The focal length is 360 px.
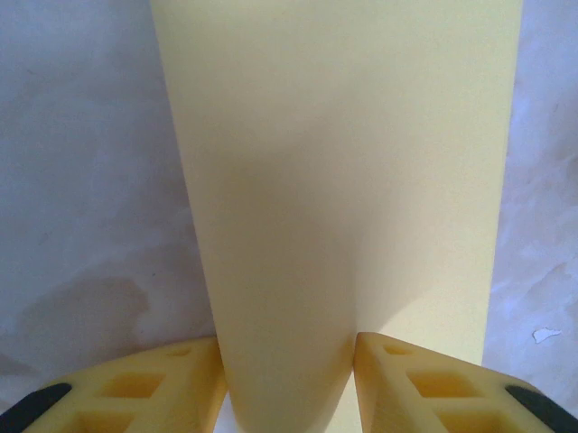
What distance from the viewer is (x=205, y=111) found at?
7.0cm

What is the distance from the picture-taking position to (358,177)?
0.085 meters

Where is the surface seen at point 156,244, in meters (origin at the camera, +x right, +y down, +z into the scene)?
(-0.027, 0.005, 0.077)

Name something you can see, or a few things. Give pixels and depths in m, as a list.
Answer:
- sheet [361,179]: 0.086 m

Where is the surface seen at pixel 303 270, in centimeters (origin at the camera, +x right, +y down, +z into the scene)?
(0.5, 1.2, 8.7)

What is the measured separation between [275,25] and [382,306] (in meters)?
0.076

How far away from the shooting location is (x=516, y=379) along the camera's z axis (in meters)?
0.067

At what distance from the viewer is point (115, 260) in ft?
0.245

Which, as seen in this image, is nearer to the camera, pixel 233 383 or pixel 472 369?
pixel 472 369

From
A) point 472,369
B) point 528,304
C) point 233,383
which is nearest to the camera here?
point 472,369

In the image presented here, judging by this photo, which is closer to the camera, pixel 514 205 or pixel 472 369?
pixel 472 369

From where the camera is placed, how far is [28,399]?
0.060m

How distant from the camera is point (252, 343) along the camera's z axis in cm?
8.9

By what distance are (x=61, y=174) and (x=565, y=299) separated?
0.170m

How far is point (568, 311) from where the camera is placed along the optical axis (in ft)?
0.452

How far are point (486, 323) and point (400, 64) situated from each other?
0.307ft

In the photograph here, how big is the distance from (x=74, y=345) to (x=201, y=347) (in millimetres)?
28

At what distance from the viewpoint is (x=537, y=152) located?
10.6cm
